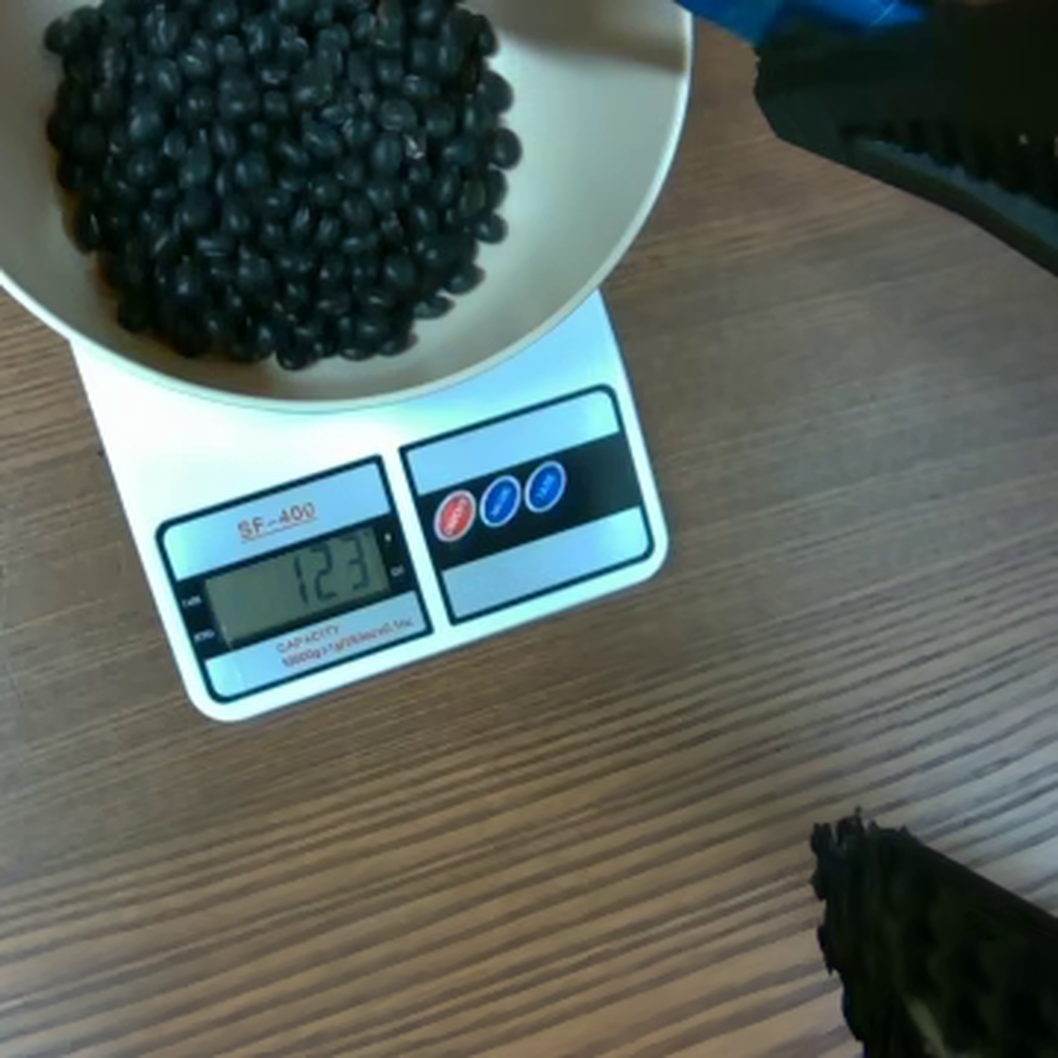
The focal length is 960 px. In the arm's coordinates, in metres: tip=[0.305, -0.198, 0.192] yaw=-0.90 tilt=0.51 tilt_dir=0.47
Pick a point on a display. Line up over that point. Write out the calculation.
Display: pixel (298, 586)
Going straight down, the gripper lands at: (326, 669)
Gap right in the picture: about -0.009 m
Gap up in the picture: about 0.025 m
Picture right, in the arm's axes = (cos(yaw), sin(yaw)) = (cos(-0.90), sin(-0.90)) = (0.622, -0.783)
Picture up, in the arm's axes = (-sin(yaw), cos(yaw)) = (0.783, 0.622)
Move = gap right * picture right + gap up * picture up = -0.009 * (0.622, -0.783) + 0.025 * (0.783, 0.622) = (0.014, 0.023) m
Target = tip + move = (0.305, -0.198) + (0.014, 0.023) = (0.319, -0.175) m
Length of the move = sqrt(0.014^2 + 0.023^2) = 0.027 m
Already lined up (within 0.02 m)? 0.027 >= 0.02, so no
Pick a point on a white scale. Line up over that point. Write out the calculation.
White scale: pixel (377, 533)
Going straight down, the gripper lands at: (326, 669)
Gap right in the picture: about 0.015 m
Gap up in the picture: about 0.041 m
Picture right, in the arm's axes = (cos(yaw), sin(yaw)) = (cos(-0.90), sin(-0.90)) = (0.622, -0.783)
Picture up, in the arm's axes = (-sin(yaw), cos(yaw)) = (0.783, 0.622)
Move = gap right * picture right + gap up * picture up = 0.015 * (0.622, -0.783) + 0.041 * (0.783, 0.622) = (0.041, 0.014) m
Target = tip + move = (0.305, -0.198) + (0.041, 0.014) = (0.346, -0.184) m
Length of the move = sqrt(0.041^2 + 0.014^2) = 0.043 m
Already lined up (within 0.02 m)? 0.043 >= 0.02, so no
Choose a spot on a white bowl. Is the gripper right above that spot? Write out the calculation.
White bowl: pixel (592, 60)
Going straight down, the gripper lands at: (326, 669)
Gap right in the picture: about 0.061 m
Gap up in the picture: about 0.157 m
Picture right, in the arm's axes = (cos(yaw), sin(yaw)) = (cos(-0.90), sin(-0.90)) = (0.622, -0.783)
Picture up, in the arm's axes = (-sin(yaw), cos(yaw)) = (0.783, 0.622)
Move = gap right * picture right + gap up * picture up = 0.061 * (0.622, -0.783) + 0.157 * (0.783, 0.622) = (0.161, 0.050) m
Target = tip + move = (0.305, -0.198) + (0.161, 0.050) = (0.466, -0.148) m
Length of the move = sqrt(0.161^2 + 0.050^2) = 0.169 m
Lined up (within 0.02 m)? 0.169 >= 0.02, so no
